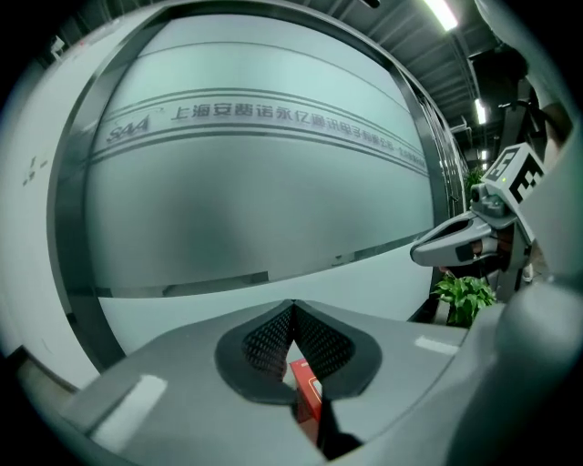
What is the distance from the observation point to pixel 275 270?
1.267 feet

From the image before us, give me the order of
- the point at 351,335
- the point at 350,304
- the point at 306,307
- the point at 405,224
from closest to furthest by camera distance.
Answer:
the point at 351,335 → the point at 306,307 → the point at 350,304 → the point at 405,224

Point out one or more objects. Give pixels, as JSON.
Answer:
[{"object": "box", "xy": [305, 400]}]

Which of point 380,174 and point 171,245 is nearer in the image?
point 171,245

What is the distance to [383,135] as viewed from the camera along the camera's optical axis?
0.558 m

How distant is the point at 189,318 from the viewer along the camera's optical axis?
0.983 feet

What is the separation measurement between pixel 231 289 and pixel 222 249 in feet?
0.377

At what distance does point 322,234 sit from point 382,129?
698 mm

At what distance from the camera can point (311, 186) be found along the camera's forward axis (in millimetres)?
416

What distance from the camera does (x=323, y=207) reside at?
1.426ft

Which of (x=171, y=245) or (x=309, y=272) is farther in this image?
(x=309, y=272)

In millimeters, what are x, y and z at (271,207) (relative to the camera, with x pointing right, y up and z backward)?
(-56, 66, -376)

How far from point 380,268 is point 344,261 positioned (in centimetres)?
22.5

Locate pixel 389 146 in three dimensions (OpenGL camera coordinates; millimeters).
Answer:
(531, 459, -575)

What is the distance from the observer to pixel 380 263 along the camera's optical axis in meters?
0.544

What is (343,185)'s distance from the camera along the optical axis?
462mm

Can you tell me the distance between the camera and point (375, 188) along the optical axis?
525 millimetres

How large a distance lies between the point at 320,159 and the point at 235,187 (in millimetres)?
289
